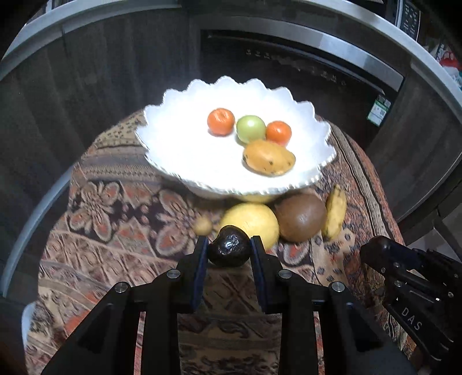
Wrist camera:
Operator: If paint floods the photo upward from the bottom, does the spotted yellow-orange fruit seen at [269, 158] stay clear of it longer than the brown round fruit seen at [302, 216]?
Robot: Yes
Operator: The brown round fruit seen at [302, 216] would fall on which page of a book spread, right or left, if the image is printed as-is?
Robot: Right
Operator: To crop away whatever lies beyond the short yellow banana-like fruit seen at [335, 212], on the side opposite the round green fruit seen at [250, 128], which edge of the image would you trim, right or left?
Robot: Right
Operator: Camera's view: is leftward or rightward the way to push the short yellow banana-like fruit seen at [335, 212] so it ends up touching the big yellow round fruit seen at [251, 221]?
Robot: Leftward
Operator: If pixels are streamed from the bottom row upward, does the brown round fruit seen at [302, 216] arrive after the spotted yellow-orange fruit seen at [269, 158]?
Robot: No
